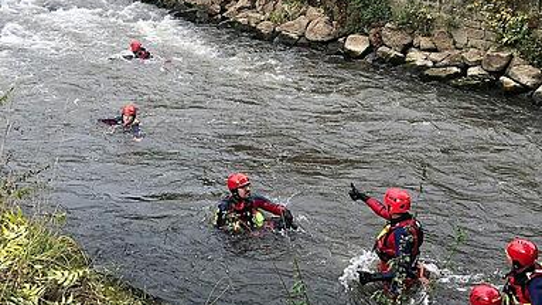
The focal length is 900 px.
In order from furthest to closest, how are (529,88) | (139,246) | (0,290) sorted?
1. (529,88)
2. (139,246)
3. (0,290)

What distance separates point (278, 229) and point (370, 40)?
1023 cm

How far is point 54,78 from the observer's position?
1662 cm

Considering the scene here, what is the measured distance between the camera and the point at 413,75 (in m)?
17.1

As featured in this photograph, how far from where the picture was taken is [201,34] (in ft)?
71.4

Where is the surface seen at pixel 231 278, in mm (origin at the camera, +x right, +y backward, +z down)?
(-372, -8400, 1177)

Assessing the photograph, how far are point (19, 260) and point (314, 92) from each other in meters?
10.3

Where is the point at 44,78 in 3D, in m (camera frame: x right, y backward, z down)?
(-4.23, -16.62, -1.38)

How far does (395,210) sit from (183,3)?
18690 millimetres

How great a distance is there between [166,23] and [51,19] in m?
3.11

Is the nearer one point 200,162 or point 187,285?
point 187,285

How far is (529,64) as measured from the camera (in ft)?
52.7

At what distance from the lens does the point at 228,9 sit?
939 inches

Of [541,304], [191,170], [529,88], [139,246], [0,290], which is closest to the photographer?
[0,290]

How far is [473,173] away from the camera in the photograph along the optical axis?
1146cm

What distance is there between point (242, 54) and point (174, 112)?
203 inches

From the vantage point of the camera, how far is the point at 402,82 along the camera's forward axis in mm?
16543

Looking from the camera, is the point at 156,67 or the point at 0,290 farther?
the point at 156,67

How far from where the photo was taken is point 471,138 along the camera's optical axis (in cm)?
1306

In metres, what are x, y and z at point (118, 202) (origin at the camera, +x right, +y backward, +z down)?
(-1.75, -10.22, 0.57)

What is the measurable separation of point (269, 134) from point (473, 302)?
22.3 ft

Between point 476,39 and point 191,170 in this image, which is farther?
point 476,39

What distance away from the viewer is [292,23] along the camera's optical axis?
68.6ft
